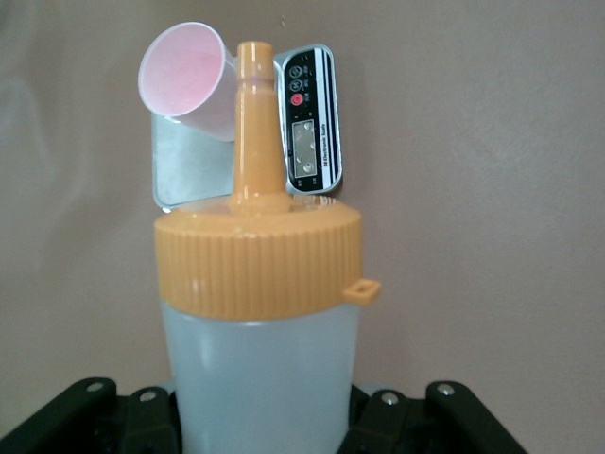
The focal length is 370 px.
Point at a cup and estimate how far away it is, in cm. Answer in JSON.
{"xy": [187, 78], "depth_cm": 28.1}
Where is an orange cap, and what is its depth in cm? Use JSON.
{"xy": [259, 253], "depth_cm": 7.0}
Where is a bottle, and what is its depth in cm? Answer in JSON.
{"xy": [263, 288], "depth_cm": 7.1}
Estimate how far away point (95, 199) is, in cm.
45.7
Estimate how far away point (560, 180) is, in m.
0.29
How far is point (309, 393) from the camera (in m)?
0.08
